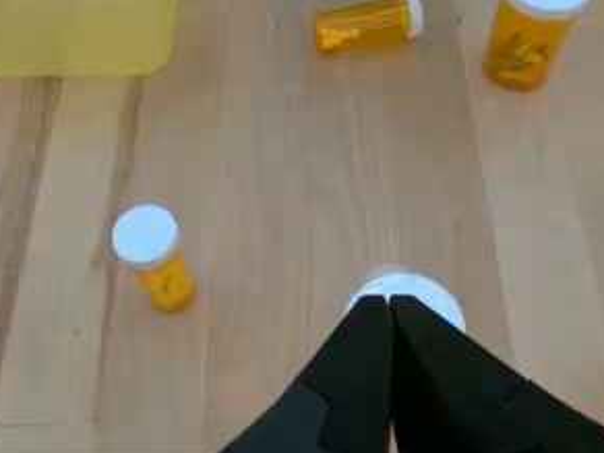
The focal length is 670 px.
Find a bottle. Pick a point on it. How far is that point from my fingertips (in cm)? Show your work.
Where the fingertips would meet: pixel (384, 320), depth ~ 10.9 cm
Bottle: pixel (379, 23), depth ~ 38.8 cm
Ahead = object depth - fingertip depth = 38.8 - 10.9 = 27.9 cm
Right of the fingertips ~ 2.4 cm
Down from the fingertips ~ -12.4 cm
Total distance = sqrt(ahead**2 + right**2 + down**2) = sqrt(27.9**2 + 2.4**2 + (-12.4)**2) = 30.6 cm
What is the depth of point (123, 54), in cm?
37.1
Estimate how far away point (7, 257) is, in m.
0.330
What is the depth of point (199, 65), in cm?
39.3
